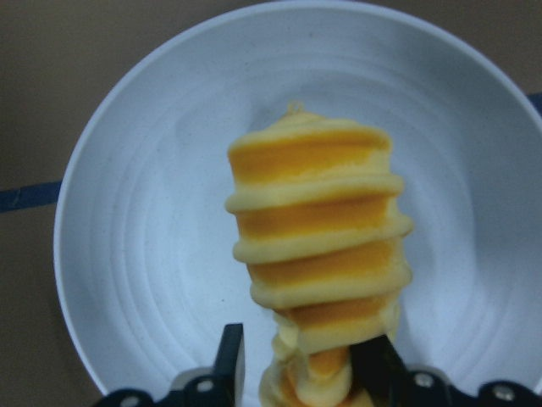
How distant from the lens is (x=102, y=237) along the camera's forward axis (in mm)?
171

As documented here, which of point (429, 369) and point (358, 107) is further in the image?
point (358, 107)

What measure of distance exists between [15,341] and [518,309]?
0.237 metres

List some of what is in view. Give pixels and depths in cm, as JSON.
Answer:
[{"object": "bread", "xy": [318, 220], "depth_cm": 12.2}, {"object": "plate", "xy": [144, 220], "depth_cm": 17.5}]

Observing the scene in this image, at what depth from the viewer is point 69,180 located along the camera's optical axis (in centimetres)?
15.0

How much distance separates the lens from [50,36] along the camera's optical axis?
0.170 meters

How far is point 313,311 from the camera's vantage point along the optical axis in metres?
0.130

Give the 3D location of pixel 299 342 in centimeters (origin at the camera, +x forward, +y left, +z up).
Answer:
(13.8, -0.9, -4.9)

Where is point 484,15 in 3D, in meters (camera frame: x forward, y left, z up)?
(0.151, -0.082, 0.073)

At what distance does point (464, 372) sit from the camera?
17.7 cm

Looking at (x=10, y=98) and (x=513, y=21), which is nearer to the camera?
(x=513, y=21)

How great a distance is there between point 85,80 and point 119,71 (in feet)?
0.053

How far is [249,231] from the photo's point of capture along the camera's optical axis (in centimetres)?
12.9

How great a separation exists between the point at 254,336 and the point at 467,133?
12.7 cm

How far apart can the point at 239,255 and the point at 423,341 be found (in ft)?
0.327

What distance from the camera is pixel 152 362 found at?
183mm

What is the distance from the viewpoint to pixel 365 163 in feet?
0.405

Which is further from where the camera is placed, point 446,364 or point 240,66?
point 446,364
